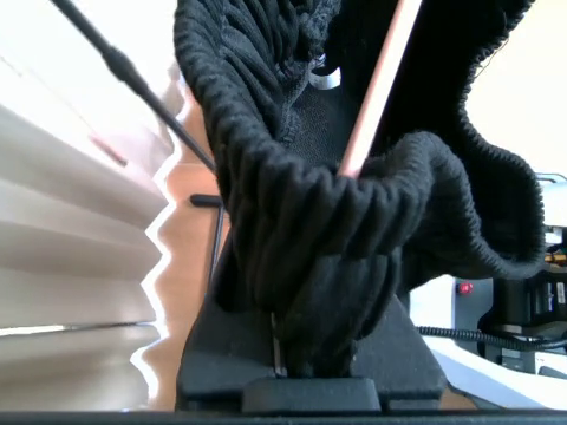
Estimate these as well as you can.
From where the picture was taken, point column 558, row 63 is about 1267 mm away.
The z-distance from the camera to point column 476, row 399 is 916 mm.
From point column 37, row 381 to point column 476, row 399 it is 998 mm.
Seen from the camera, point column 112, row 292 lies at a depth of 1041 mm.
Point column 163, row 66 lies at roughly 1138 mm from the camera.
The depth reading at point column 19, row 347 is 756 mm.
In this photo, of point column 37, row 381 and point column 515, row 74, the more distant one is point column 515, row 74.
